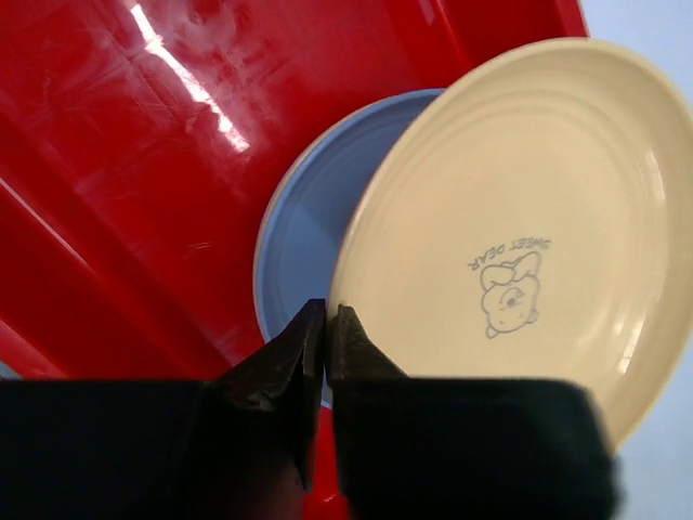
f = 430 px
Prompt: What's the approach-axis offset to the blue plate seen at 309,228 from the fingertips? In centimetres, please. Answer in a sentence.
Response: Only counting the approach direction, the blue plate seen at 309,228 is forward of the fingertip plane by 8.2cm.

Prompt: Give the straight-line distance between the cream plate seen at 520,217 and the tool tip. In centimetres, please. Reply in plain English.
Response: Straight-line range from the fingertips to the cream plate seen at 520,217: 8.6cm.

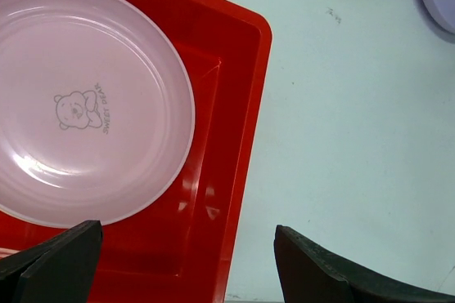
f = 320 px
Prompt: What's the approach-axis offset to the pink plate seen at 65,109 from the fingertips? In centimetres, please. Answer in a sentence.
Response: Only counting the approach direction, the pink plate is forward of the fingertip plane by 14.0cm.

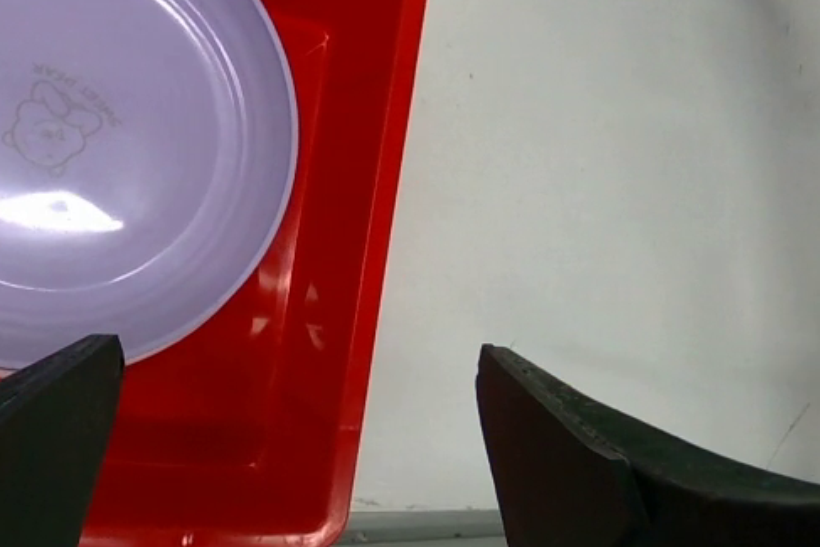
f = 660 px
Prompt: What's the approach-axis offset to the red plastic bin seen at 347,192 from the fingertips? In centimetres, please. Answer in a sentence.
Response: Only counting the approach direction, the red plastic bin seen at 347,192 is forward of the fingertip plane by 16.4cm.

